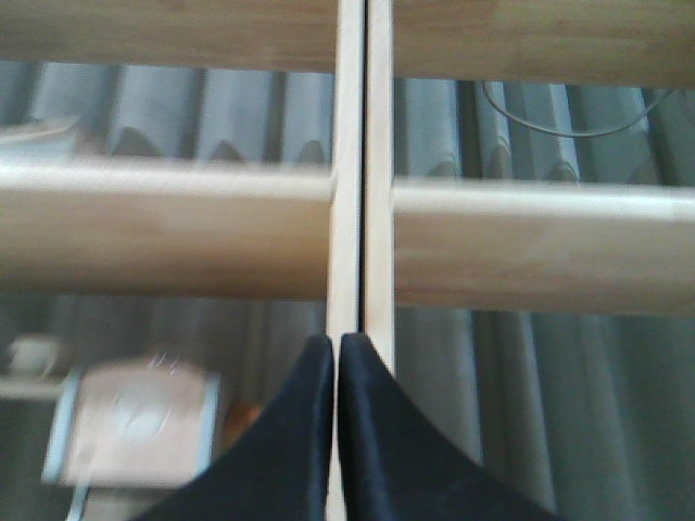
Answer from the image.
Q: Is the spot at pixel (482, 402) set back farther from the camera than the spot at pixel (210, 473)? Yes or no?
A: Yes
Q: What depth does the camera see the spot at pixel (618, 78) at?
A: 753 millimetres
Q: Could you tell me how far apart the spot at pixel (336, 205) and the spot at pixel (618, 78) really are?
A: 572 millimetres
